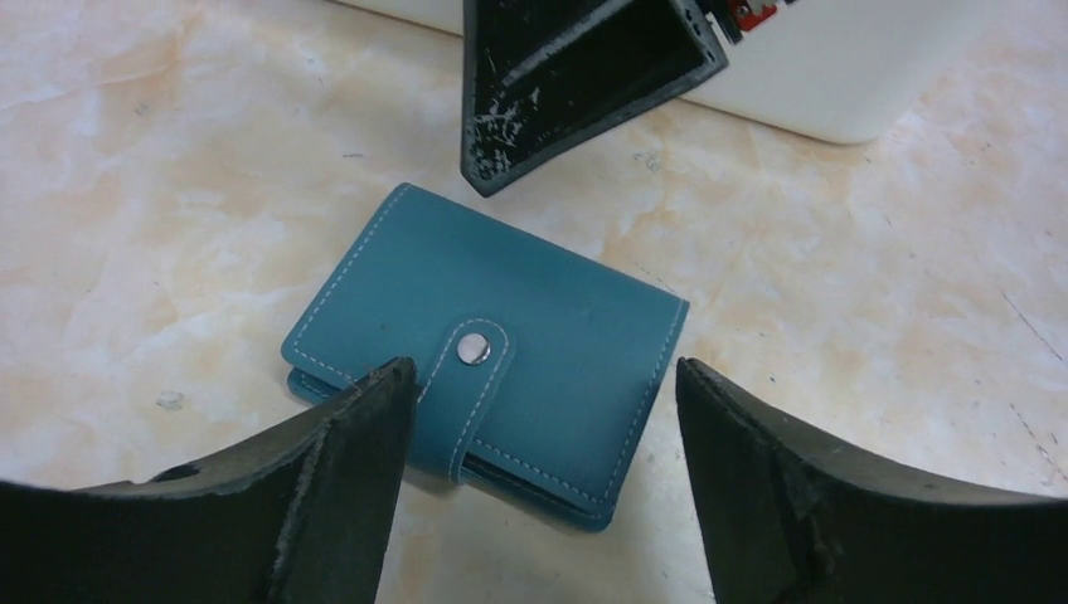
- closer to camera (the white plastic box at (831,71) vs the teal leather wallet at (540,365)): teal leather wallet
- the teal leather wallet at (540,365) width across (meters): 0.102
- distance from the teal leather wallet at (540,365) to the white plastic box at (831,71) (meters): 0.171
